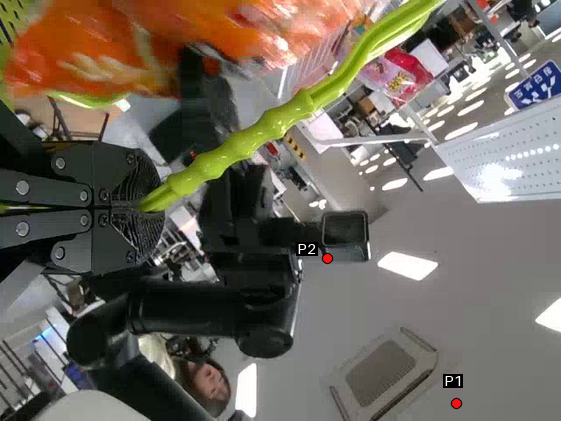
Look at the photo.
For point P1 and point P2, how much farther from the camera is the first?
161 cm
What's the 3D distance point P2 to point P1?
216 cm
